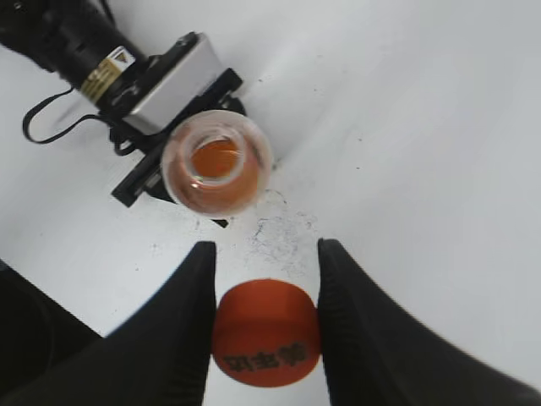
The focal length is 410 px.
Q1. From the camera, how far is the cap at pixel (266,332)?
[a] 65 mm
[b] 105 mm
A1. [b] 105 mm

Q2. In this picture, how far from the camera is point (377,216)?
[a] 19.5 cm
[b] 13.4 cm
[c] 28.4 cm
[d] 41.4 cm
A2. [d] 41.4 cm

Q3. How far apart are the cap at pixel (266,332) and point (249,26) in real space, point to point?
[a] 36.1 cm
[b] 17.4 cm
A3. [a] 36.1 cm

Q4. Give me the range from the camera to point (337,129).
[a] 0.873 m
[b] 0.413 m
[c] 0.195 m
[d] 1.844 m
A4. [b] 0.413 m

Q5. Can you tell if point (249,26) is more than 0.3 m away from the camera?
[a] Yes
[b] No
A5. [a] Yes

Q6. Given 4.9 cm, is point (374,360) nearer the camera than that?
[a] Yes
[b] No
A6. [b] No

